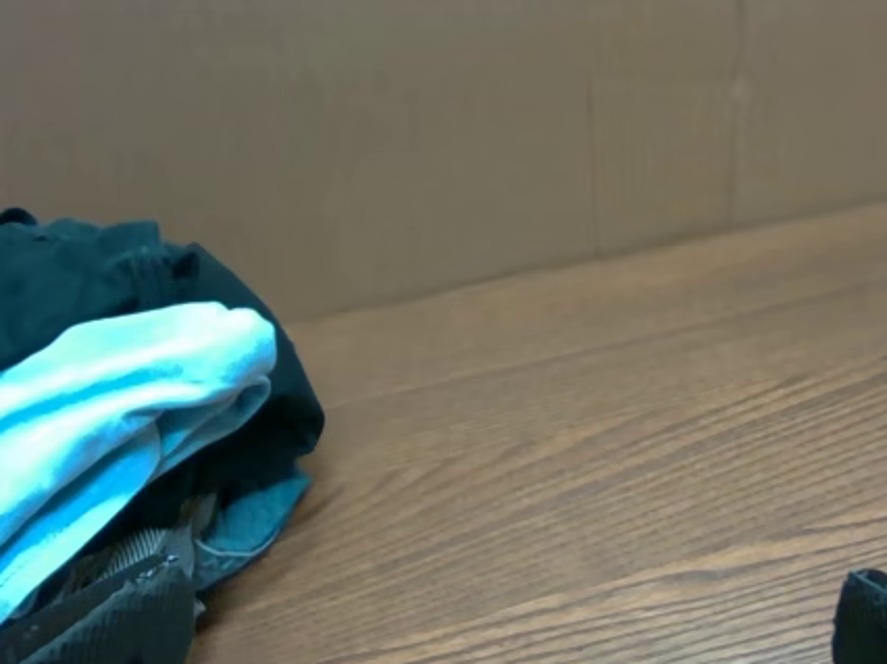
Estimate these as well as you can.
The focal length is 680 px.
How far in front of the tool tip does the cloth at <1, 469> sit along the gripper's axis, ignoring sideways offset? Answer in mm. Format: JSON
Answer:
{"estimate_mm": 121}
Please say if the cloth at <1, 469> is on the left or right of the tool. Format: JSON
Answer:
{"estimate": "left"}
